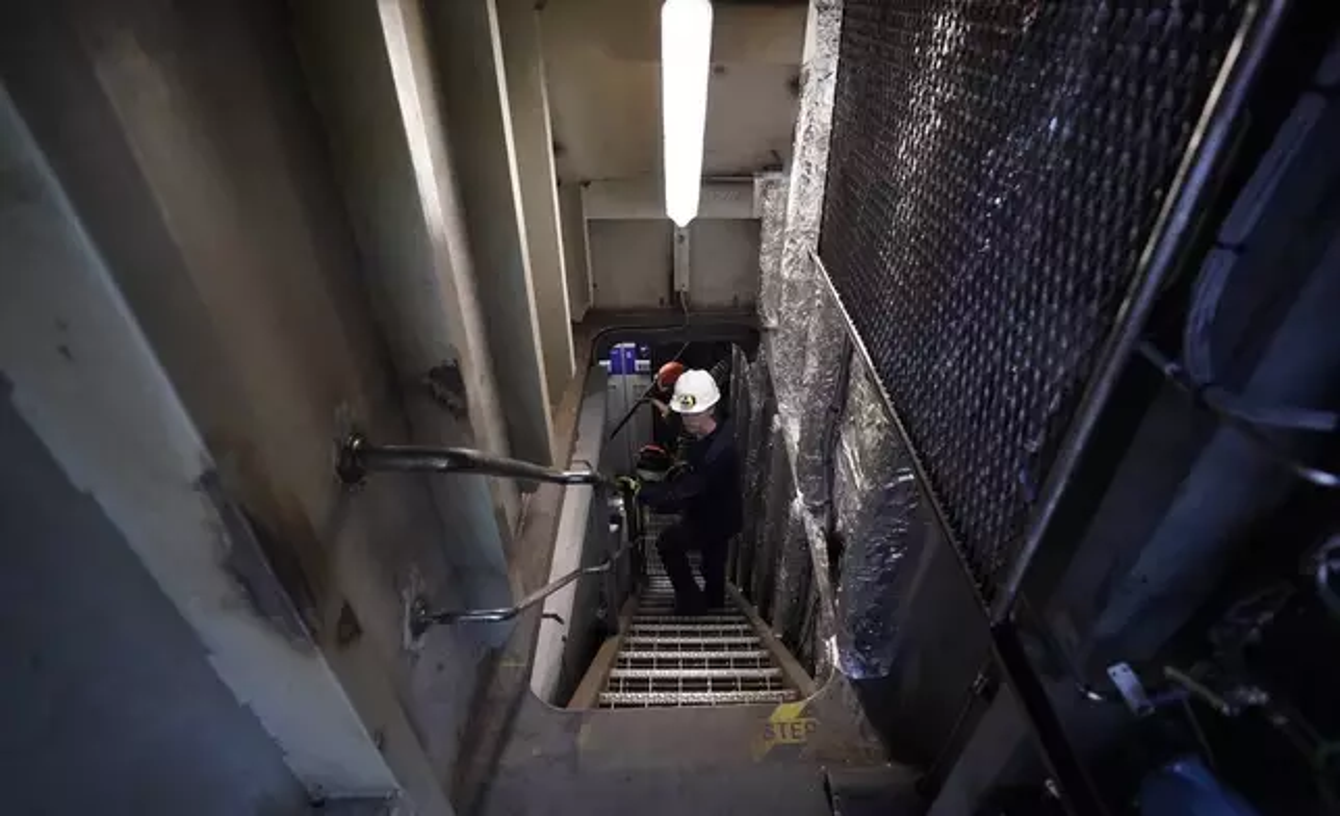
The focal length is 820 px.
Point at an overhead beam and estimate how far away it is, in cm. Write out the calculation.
Pixel: (656, 202)
Opposite edges: (583, 198), (752, 198)
Size in the image = 752 - 583 = 169 px
Physical size ≈ 100.1 cm
Depth = focal length × physical size / size in the image = 820 × 100.1 / 169 = 485.7 cm
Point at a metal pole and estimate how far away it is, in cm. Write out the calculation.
Pixel: (446, 463)
Opposite edges: (340, 454), (610, 481)
Size in the image = √((610 - 340)² + (481 - 454)²) = 271 px
Physical size ≈ 72.2 cm
Depth = focal length × physical size / size in the image = 820 × 72.2 / 271 = 218.5 cm
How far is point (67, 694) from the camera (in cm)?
168.5
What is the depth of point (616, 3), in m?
3.884
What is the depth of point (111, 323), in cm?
154.4
